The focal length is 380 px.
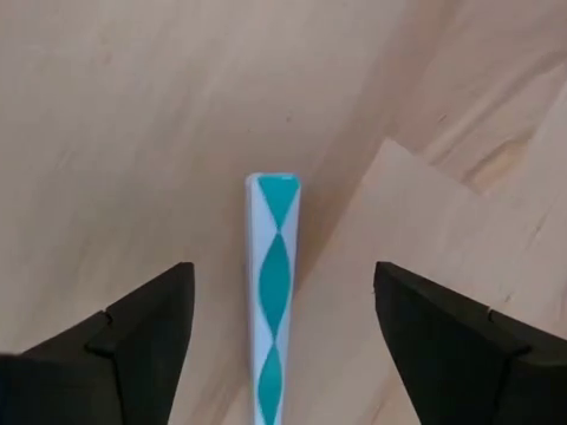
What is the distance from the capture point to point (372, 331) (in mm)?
135

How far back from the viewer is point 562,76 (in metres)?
0.135

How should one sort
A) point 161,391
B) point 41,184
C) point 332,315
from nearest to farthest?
point 161,391
point 41,184
point 332,315

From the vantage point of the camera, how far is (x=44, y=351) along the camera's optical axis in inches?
2.28

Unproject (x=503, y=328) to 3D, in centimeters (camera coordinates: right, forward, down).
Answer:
(3.8, 6.8, 2.0)

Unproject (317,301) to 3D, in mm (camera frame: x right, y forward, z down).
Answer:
(11, 129, 30)

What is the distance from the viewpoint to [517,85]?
0.434ft

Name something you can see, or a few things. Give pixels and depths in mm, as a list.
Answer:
- handle (273, 294): 115 mm

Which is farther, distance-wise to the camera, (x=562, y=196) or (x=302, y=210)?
(x=562, y=196)

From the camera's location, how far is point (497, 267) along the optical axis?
0.468ft

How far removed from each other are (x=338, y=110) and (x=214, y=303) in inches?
2.83

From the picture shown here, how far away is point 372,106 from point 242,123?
41 millimetres

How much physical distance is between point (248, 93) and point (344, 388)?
0.346 ft

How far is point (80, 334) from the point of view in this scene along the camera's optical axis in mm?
63

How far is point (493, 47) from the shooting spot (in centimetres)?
12.8

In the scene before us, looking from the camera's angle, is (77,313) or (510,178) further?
(510,178)

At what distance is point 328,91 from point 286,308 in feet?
0.222

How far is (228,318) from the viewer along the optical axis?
0.402 ft
